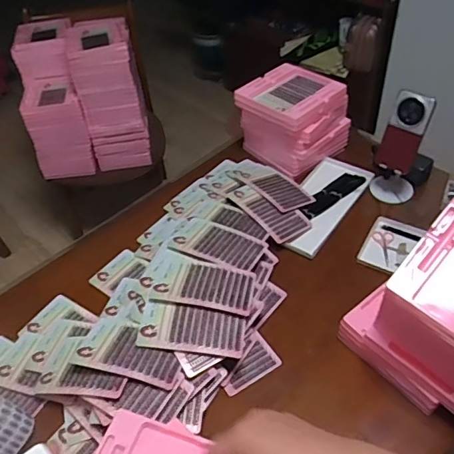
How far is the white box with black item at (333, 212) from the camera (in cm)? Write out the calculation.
Edge pixels: (349, 164), (285, 247)
Real size ≈ 24.3 cm
Apparent size = √((349 - 285)² + (247 - 164)²) = 105 px
Focal length ≈ 480 px
Depth = focal length × real size / apparent size = 480 × 24.3 / 105 = 111.1 cm
